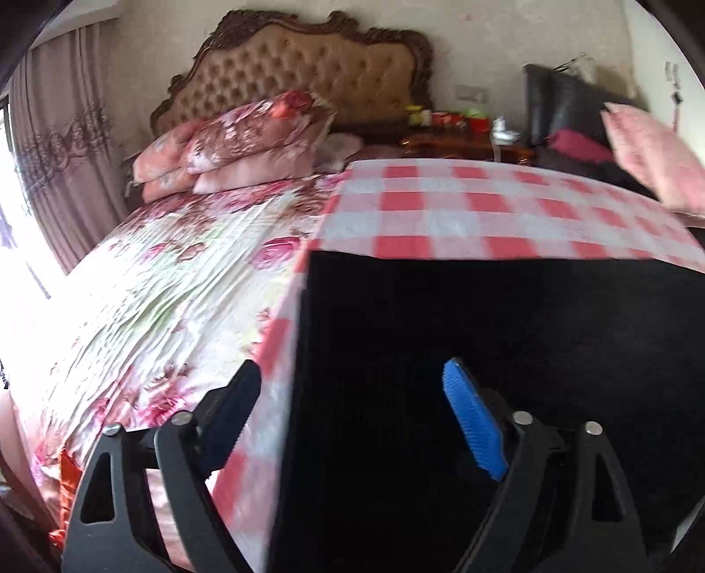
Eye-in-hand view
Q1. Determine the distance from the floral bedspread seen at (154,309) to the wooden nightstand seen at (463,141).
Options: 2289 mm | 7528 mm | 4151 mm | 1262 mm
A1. 1262 mm

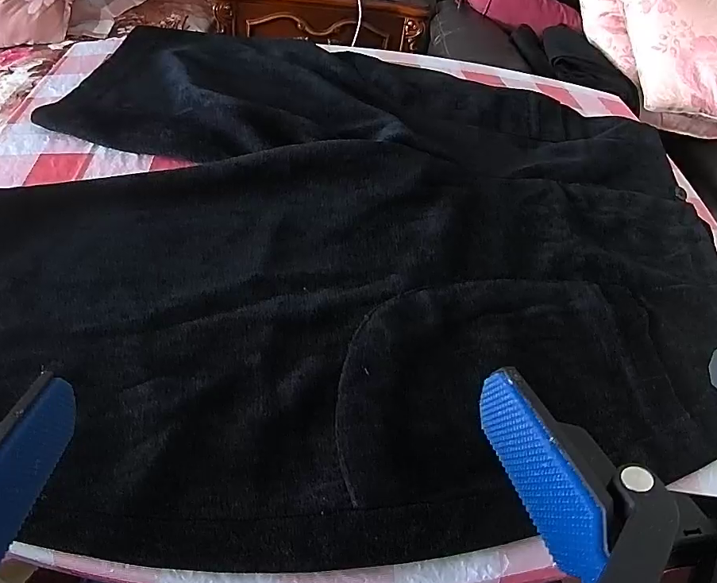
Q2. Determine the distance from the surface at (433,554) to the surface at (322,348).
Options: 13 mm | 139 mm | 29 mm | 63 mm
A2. 139 mm

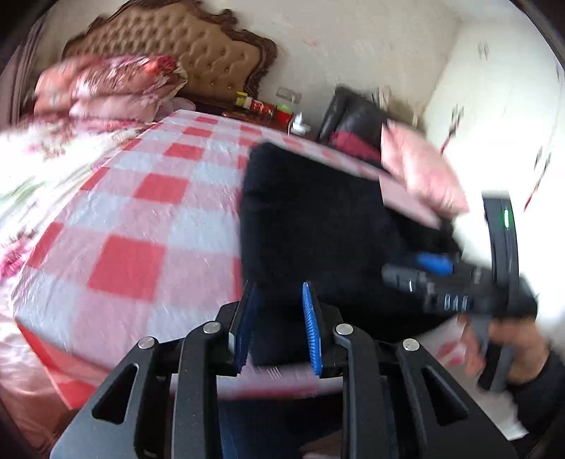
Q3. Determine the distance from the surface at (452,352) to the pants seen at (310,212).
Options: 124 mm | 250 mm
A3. 250 mm

